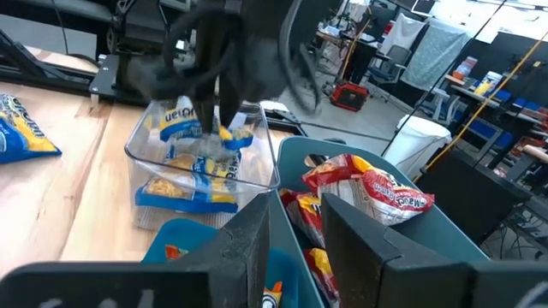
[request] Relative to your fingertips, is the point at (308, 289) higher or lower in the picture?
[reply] lower
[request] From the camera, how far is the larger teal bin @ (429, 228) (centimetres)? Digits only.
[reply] 33.2
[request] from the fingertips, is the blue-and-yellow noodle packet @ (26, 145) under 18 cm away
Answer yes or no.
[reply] no
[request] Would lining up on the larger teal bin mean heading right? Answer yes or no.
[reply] yes
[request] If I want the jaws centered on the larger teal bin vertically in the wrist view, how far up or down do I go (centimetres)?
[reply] down by 14.3
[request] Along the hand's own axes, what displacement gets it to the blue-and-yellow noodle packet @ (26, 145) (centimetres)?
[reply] left by 29.7, down by 4.4 and forward by 20.5
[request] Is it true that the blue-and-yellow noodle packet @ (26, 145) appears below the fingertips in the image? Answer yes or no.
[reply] no
